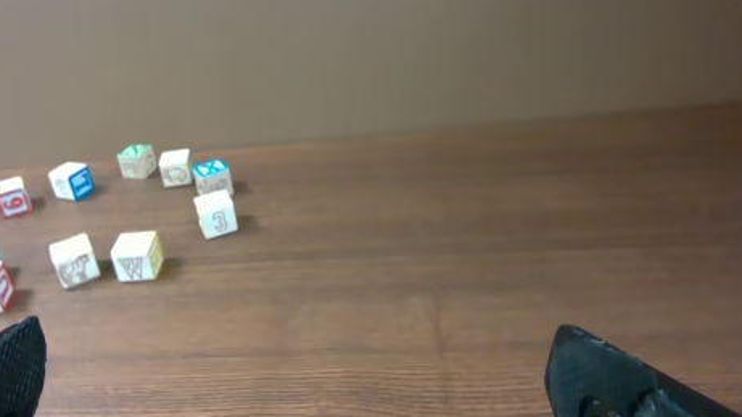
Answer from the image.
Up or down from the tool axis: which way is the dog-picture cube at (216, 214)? Down.
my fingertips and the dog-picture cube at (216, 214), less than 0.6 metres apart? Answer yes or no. Yes.
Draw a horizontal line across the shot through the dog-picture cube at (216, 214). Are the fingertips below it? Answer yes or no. Yes.
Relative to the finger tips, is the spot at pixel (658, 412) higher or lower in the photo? Lower.
